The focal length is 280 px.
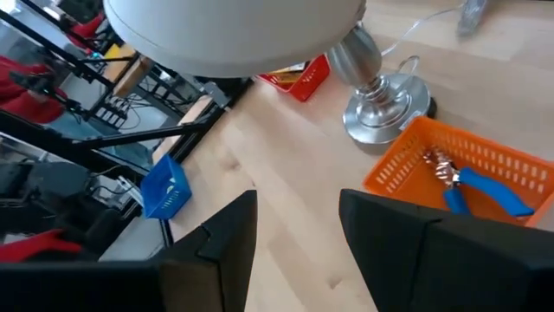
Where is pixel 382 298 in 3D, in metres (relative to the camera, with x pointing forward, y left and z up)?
(0.078, -0.030, -0.040)

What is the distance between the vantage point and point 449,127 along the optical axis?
12.26 inches

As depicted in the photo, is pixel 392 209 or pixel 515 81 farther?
pixel 515 81

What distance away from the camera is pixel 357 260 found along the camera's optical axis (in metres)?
0.09

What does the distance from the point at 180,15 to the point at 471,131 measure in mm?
360

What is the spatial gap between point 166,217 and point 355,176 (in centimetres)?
46.6

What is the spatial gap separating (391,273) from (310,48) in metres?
0.22

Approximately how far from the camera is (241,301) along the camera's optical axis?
0.262 feet

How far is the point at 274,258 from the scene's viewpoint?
44.3 cm

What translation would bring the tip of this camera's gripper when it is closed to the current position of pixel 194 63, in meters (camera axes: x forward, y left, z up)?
(0.098, 0.071, 0.086)

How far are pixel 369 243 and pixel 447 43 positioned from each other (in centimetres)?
47.3

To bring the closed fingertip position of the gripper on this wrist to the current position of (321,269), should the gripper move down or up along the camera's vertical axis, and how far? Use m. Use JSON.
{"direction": "down", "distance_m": 0.140}

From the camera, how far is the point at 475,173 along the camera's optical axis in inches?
11.62

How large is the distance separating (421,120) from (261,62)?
0.725 feet

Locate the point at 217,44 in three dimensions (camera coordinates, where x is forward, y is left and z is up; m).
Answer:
(0.205, 0.043, 0.081)

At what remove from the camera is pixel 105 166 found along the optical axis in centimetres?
69.7

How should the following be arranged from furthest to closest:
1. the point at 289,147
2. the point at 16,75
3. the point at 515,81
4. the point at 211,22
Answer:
the point at 16,75, the point at 289,147, the point at 515,81, the point at 211,22

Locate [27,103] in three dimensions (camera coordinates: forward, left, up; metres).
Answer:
(1.633, 1.457, 0.299)

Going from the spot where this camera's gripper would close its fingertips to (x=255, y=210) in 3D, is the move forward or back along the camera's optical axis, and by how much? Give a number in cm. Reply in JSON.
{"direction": "back", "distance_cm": 1.8}

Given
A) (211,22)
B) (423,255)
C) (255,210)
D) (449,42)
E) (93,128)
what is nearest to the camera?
(423,255)

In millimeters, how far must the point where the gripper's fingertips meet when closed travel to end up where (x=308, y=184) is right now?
368

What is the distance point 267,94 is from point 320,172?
0.29 meters

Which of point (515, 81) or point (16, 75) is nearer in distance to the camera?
point (515, 81)

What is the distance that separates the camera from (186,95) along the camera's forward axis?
2.79m

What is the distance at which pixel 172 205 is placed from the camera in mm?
658

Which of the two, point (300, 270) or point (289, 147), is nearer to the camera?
point (300, 270)

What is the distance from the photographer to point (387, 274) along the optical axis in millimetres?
75
